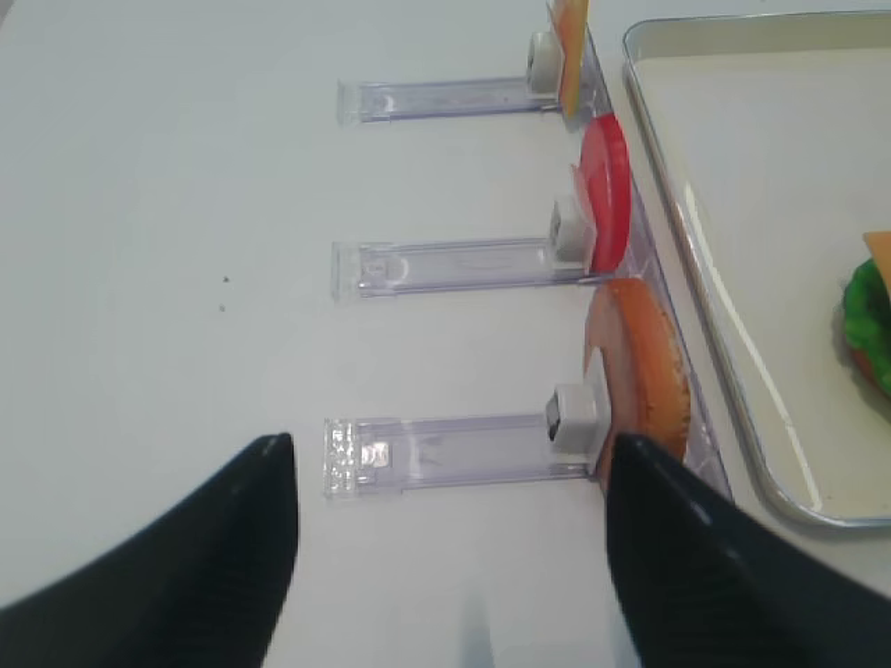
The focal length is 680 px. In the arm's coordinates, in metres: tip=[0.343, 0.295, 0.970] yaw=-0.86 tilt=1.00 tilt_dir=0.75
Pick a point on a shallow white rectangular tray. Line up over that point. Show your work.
Shallow white rectangular tray: pixel (780, 209)
Going straight down, the gripper lands at: (475, 654)
Offset right in the picture ≈ 0.194 m
Offset up in the picture ≈ 0.239 m
Picture right, in the arm's axes = (cos(yaw), sin(yaw)) = (cos(-0.86), sin(-0.86)) = (0.652, -0.758)
Picture up, in the arm's axes = (-sin(yaw), cos(yaw)) = (0.758, 0.652)
Move = offset right × picture right + offset up × picture up = 0.194 × (0.652, -0.758) + 0.239 × (0.758, 0.652) = (0.308, 0.009) m
New position = tip + move = (0.343, 0.295) + (0.308, 0.009) = (0.651, 0.304) m
Length of the move = √(0.308² + 0.009²) = 0.308 m
Lined up before the move (within 0.02 m)? 0.308 ≥ 0.02, so no
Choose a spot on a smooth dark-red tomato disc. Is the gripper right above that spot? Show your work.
Smooth dark-red tomato disc: pixel (606, 209)
Going straight down, the gripper lands at: (475, 654)
Offset right in the picture ≈ 0.074 m
Offset up in the picture ≈ 0.187 m
Picture right, in the arm's axes = (cos(yaw), sin(yaw)) = (cos(-0.86), sin(-0.86)) = (0.652, -0.758)
Picture up, in the arm's axes = (-sin(yaw), cos(yaw)) = (0.758, 0.652)
Move = offset right × picture right + offset up × picture up = 0.074 × (0.652, -0.758) + 0.187 × (0.758, 0.652) = (0.190, 0.066) m
New position = tip + move = (0.343, 0.295) + (0.190, 0.066) = (0.533, 0.361) m
Length of the move = √(0.190² + 0.066²) = 0.201 m
Lined up (within 0.02 m)? 0.201 ≥ 0.02, so no
